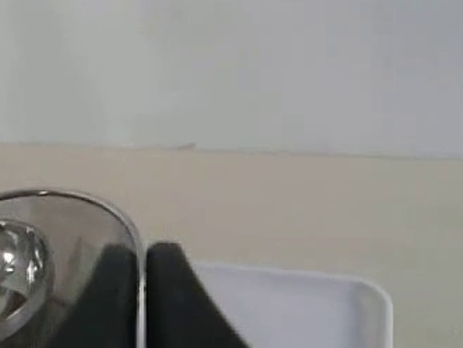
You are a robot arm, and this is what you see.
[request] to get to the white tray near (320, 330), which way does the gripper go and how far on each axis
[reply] right 0.130 metres, down 0.256 metres, forward 0.310 metres
